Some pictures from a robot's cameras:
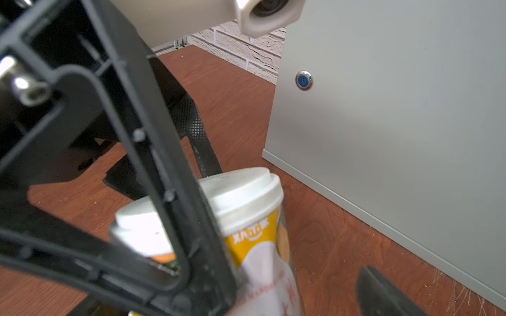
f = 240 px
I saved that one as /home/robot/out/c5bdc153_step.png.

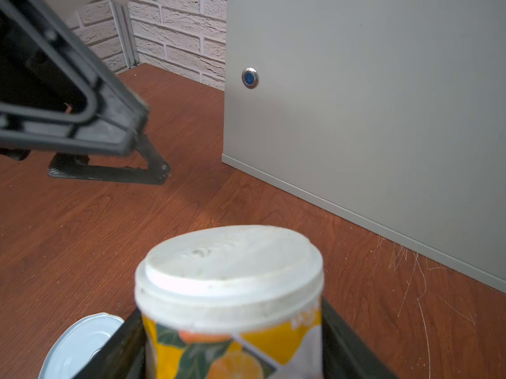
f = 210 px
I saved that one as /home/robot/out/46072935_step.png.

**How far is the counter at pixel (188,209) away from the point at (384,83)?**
As the crow flies, the counter at pixel (188,209) to the point at (384,83) is 311 millimetres.

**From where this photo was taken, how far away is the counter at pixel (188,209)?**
Looking through the camera, the counter at pixel (188,209) is about 358 millimetres away.

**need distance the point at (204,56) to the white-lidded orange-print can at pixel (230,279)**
Taking depth into account, the point at (204,56) and the white-lidded orange-print can at pixel (230,279) are 702 millimetres apart.

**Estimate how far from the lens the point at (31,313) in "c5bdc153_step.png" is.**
The point at (31,313) in "c5bdc153_step.png" has a depth from the camera of 266 millimetres.

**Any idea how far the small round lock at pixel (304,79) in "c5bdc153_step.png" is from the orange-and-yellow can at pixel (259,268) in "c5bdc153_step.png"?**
Taking depth into account, the small round lock at pixel (304,79) in "c5bdc153_step.png" and the orange-and-yellow can at pixel (259,268) in "c5bdc153_step.png" are 301 millimetres apart.

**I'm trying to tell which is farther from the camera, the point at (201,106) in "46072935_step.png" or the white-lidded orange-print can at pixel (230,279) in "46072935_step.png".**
Between the point at (201,106) in "46072935_step.png" and the white-lidded orange-print can at pixel (230,279) in "46072935_step.png", the greater distance from the camera belongs to the point at (201,106) in "46072935_step.png".

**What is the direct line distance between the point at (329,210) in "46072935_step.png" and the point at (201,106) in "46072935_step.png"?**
Between the point at (329,210) in "46072935_step.png" and the point at (201,106) in "46072935_step.png", the distance is 406 millimetres.

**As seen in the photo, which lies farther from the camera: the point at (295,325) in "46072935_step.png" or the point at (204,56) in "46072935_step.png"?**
Of the point at (295,325) in "46072935_step.png" and the point at (204,56) in "46072935_step.png", the camera is farther from the point at (204,56) in "46072935_step.png".

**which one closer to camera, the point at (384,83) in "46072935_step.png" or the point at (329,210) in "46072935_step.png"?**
Of the point at (329,210) in "46072935_step.png" and the point at (384,83) in "46072935_step.png", the one nearer the lens is the point at (384,83) in "46072935_step.png".

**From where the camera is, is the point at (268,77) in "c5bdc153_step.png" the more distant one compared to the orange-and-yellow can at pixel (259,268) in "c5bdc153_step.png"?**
Yes

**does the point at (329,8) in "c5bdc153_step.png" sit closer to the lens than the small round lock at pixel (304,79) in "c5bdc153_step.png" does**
Yes

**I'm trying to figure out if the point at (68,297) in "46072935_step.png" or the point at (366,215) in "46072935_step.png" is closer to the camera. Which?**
Out of the point at (68,297) in "46072935_step.png" and the point at (366,215) in "46072935_step.png", closest to the camera is the point at (68,297) in "46072935_step.png".

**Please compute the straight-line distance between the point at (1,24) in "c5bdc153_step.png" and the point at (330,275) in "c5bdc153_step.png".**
In the real scene, the point at (1,24) in "c5bdc153_step.png" and the point at (330,275) in "c5bdc153_step.png" are separated by 374 millimetres, point to point.

